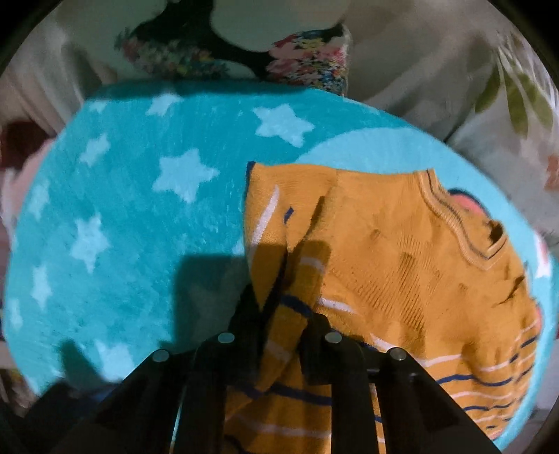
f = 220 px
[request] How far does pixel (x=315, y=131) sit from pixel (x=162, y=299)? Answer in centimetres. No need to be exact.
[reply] 19 centimetres
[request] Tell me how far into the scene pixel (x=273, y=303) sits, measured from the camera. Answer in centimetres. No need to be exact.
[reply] 10 centimetres
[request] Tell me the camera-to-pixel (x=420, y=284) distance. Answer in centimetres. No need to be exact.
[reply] 12 centimetres
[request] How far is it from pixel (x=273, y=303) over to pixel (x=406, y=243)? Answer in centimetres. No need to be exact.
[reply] 10 centimetres
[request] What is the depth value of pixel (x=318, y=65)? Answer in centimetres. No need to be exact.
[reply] 17 centimetres
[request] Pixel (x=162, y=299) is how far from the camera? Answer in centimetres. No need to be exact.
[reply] 13 centimetres
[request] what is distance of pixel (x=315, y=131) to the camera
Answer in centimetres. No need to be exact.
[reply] 18 centimetres
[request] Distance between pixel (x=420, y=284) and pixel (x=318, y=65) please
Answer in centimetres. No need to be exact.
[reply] 23 centimetres
